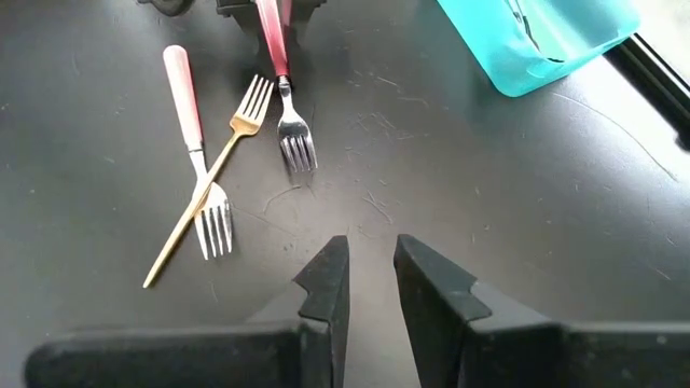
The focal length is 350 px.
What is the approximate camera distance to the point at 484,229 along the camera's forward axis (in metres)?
0.303

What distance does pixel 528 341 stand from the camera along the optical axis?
42 mm

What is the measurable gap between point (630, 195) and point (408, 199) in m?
0.229

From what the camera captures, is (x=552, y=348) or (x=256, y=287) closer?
(x=552, y=348)

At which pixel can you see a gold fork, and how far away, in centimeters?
(210, 178), 27.2 centimeters

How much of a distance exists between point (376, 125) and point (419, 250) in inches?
9.49

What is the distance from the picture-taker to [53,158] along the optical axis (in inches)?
10.39

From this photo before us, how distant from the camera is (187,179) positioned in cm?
27.5

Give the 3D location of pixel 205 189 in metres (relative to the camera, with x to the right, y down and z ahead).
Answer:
(-0.107, -0.005, 0.269)

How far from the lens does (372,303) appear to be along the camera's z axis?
0.882ft

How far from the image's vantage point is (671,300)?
31.0cm

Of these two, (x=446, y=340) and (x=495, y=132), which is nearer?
(x=446, y=340)

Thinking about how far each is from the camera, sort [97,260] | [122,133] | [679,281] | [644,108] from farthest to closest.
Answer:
1. [644,108]
2. [679,281]
3. [122,133]
4. [97,260]

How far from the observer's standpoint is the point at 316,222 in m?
0.281

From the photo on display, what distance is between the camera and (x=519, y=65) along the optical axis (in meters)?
0.311

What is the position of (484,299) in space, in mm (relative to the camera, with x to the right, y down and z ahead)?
(26, 19, 65)

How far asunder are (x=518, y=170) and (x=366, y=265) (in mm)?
173

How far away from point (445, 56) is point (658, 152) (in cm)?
24.4
